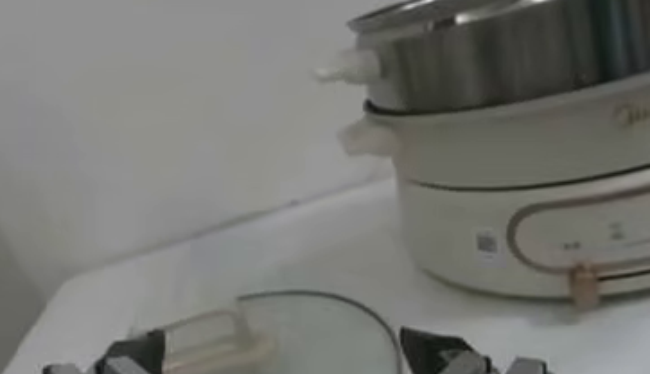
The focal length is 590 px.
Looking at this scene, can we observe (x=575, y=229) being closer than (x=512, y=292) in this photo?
Yes

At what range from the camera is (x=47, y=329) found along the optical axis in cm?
61.2

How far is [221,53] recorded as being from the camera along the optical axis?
2.467ft

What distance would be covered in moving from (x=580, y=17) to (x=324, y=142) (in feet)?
1.54

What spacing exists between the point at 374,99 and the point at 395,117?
0.05m

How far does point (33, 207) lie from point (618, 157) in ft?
2.27

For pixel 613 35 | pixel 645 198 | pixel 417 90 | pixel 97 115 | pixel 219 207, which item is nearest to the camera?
pixel 613 35

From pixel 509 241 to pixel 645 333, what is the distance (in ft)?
0.31

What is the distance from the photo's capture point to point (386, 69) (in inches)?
17.53

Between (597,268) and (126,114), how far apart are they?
0.58m

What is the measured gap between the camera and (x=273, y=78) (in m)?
0.77

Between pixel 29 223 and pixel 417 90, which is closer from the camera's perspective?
pixel 417 90

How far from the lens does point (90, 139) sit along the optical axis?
29.64 inches

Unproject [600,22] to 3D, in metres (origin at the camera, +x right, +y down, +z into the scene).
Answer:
(0.153, -0.092, 0.354)

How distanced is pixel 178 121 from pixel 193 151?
0.147ft

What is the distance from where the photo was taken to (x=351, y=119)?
79.7 cm

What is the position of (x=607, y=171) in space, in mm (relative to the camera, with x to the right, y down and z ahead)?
(171, -9, 384)

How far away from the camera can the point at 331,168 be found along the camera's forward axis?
0.81 metres

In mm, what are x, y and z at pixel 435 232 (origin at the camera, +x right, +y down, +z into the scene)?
(82, 35, 465)

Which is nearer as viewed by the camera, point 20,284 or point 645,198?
point 645,198

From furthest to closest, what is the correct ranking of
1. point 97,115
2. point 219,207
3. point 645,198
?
point 219,207, point 97,115, point 645,198

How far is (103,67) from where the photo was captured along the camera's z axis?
0.73 meters

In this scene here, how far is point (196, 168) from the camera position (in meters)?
0.78
